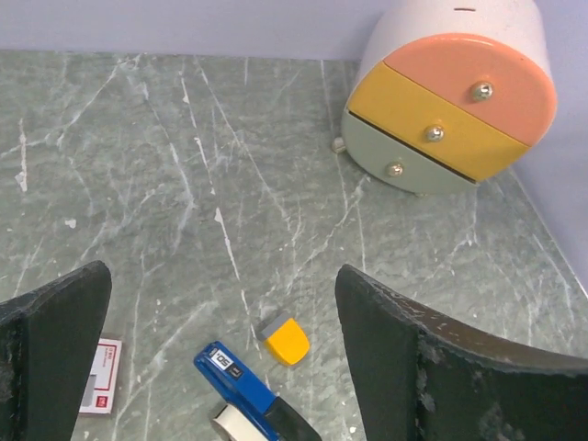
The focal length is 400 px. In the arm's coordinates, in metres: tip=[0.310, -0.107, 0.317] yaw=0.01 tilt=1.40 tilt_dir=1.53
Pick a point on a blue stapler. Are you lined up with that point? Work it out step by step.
Blue stapler: at (279, 423)
Spot straight below the gripper: (141, 377)
Offset right in the picture ≈ 0.129 m
Offset up in the picture ≈ -0.041 m
Picture right, in the arm's axes = (cos(yaw), sin(yaw)) = (cos(0.01), sin(0.01)) = (1.000, 0.010)
Picture up, in the arm's axes = (-sin(yaw), cos(yaw)) = (-0.010, 1.000)
Move = offset right × picture right + offset up × picture up = 0.129 × (1.000, 0.010) + (-0.041) × (-0.010, 1.000) = (0.129, -0.040) m
Goal = tip + move = (0.310, -0.107) + (0.129, -0.040) = (0.439, -0.147) m
Distance to move = √(0.129² + (-0.040)²) = 0.135 m
Lined up (within 0.02 m)? 0.135 ≥ 0.02, so no
